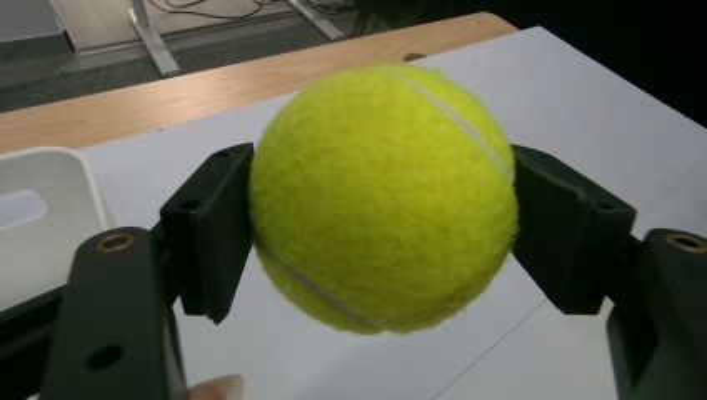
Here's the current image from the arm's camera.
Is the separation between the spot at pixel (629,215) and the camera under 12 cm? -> yes
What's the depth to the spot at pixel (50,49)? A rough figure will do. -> roughly 141 cm
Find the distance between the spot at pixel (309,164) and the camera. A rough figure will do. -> roughly 8 cm
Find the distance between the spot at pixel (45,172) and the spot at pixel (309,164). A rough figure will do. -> roughly 18 cm
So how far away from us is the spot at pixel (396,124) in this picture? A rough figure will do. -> roughly 8 cm
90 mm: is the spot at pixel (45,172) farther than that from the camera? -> yes
